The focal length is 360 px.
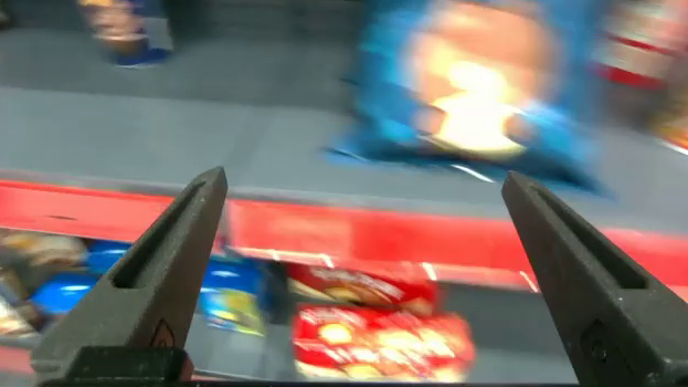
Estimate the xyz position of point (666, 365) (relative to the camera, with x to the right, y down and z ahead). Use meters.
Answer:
(0.055, 0.029, 0.061)

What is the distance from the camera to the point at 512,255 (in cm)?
24.7

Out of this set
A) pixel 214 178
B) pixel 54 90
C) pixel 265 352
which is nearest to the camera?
pixel 214 178

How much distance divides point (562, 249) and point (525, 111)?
171mm

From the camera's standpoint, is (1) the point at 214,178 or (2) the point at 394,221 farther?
(2) the point at 394,221

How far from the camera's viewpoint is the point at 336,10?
475 mm

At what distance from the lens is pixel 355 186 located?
267 mm

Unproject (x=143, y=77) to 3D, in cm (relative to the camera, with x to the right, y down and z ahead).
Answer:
(-22.0, -12.7, 39.0)

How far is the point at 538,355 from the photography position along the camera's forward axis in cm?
55.5

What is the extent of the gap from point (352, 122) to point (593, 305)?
26.7cm

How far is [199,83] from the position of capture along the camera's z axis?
0.38 metres

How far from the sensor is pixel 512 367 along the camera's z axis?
1.810 feet

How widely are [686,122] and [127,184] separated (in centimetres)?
43.8

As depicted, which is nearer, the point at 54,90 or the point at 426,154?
the point at 426,154

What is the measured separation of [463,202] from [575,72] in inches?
4.28

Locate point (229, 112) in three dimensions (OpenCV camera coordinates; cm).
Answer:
(-11.0, -7.8, 34.3)

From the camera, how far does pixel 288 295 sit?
0.64 m

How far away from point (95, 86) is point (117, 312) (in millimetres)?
400

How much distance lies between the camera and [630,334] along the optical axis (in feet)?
0.23

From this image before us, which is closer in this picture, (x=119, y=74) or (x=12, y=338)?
(x=119, y=74)

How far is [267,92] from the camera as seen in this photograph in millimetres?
368

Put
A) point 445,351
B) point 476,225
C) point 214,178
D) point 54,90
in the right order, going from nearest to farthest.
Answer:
point 214,178
point 476,225
point 54,90
point 445,351

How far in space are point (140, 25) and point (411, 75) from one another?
331 mm
